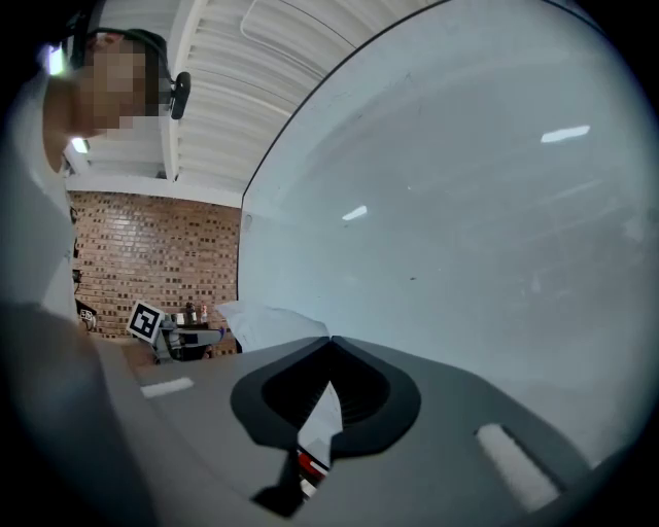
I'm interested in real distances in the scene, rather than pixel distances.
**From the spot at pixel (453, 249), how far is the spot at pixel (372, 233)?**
78 millimetres

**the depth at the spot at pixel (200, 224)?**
1412 millimetres

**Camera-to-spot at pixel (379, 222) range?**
152 millimetres

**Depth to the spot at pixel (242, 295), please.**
513 millimetres

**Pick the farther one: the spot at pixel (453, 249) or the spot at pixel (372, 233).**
The spot at pixel (372, 233)

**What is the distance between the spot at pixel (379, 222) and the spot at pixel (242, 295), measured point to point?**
542 millimetres

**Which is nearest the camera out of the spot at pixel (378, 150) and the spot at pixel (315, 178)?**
The spot at pixel (378, 150)

